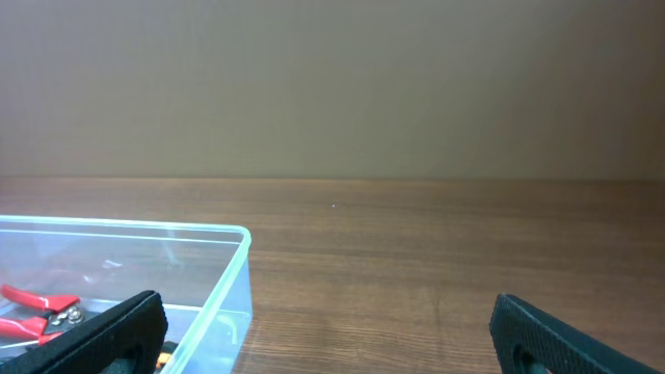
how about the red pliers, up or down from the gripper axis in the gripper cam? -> down
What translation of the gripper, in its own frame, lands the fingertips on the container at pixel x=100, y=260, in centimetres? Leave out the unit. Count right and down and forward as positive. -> -24.0, 14.3, 21.0
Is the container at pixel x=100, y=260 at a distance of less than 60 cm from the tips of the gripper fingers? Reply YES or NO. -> YES.
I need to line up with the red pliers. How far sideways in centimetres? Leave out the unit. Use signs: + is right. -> -26.4
